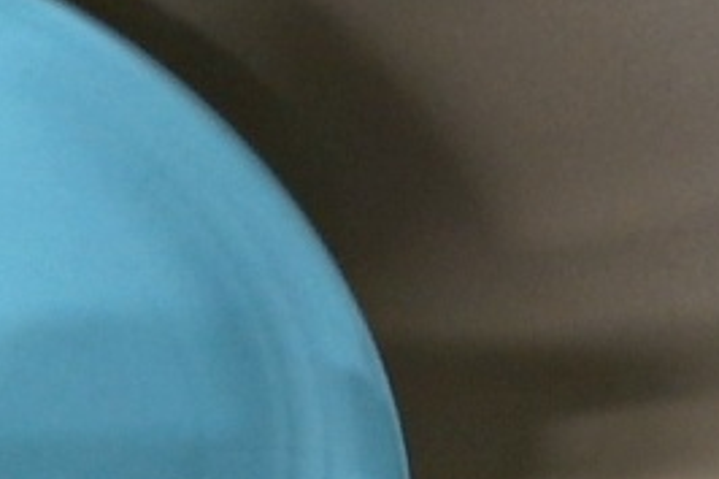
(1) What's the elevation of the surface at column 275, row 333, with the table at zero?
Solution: 0.000 metres
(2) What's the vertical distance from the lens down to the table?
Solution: 0.164 metres
